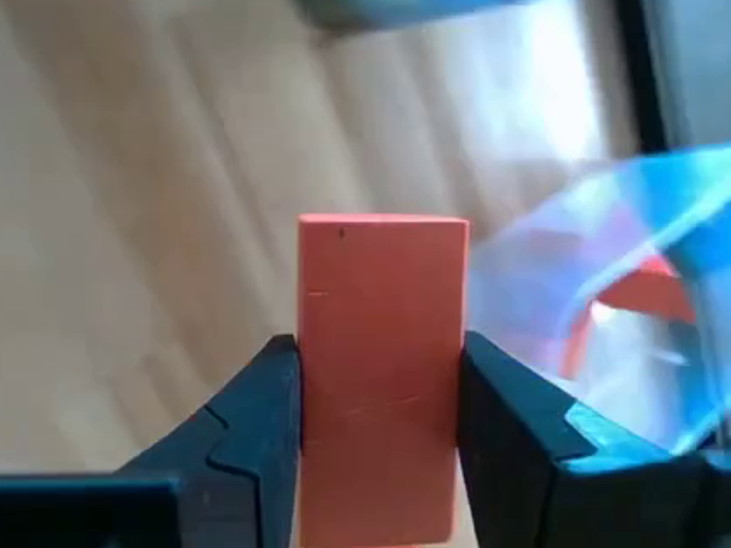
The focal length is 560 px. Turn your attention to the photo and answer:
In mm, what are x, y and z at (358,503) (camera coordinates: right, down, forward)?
(-1, 41, 100)

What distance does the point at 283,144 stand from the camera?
201 mm

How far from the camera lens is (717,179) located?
244 millimetres

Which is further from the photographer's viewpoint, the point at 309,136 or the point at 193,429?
the point at 309,136

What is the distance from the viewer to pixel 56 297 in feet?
0.535

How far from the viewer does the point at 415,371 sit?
0.099 metres

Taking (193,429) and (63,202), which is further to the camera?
(63,202)

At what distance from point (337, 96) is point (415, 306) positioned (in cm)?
13.7

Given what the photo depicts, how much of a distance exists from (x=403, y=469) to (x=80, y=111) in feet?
0.450

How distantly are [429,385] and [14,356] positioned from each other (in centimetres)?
12.9

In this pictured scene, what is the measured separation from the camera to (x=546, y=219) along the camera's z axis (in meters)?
0.279

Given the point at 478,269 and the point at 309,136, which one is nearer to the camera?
the point at 309,136

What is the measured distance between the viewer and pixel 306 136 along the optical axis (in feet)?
0.677

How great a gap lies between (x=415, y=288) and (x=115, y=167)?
11.7cm

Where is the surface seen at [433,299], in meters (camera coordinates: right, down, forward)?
(0.011, 0.004, 0.098)

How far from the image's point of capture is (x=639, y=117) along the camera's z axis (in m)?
0.324

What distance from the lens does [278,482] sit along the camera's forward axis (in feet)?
0.272

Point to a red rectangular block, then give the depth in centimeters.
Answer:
[382,349], 9.8 centimeters
